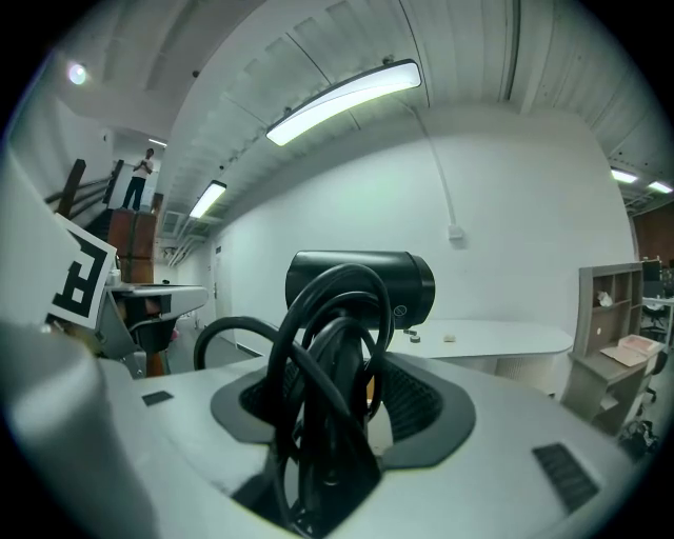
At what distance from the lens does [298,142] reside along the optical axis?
1462mm

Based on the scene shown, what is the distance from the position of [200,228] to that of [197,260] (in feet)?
3.37

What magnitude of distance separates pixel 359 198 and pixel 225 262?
249.8 cm

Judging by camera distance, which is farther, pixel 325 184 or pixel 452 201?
pixel 325 184

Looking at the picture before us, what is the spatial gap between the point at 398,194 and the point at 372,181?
0.874 feet

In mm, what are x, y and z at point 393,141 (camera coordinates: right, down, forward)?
(486, -1157, 1146)

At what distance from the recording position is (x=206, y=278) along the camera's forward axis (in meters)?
2.97

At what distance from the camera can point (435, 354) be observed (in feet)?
1.74

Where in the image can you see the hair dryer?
(358, 286)

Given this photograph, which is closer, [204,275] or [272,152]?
[272,152]

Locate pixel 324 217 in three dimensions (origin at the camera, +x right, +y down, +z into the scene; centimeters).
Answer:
(-12.9, -50.9, 145.2)

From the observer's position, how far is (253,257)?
6.574ft

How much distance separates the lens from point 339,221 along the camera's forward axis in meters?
1.38

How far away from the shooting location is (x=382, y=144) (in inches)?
46.98

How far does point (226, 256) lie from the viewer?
2445 millimetres

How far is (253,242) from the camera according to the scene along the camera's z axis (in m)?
2.02

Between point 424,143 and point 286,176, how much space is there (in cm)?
155.6

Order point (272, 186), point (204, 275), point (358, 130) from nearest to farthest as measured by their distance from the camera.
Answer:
point (358, 130), point (272, 186), point (204, 275)
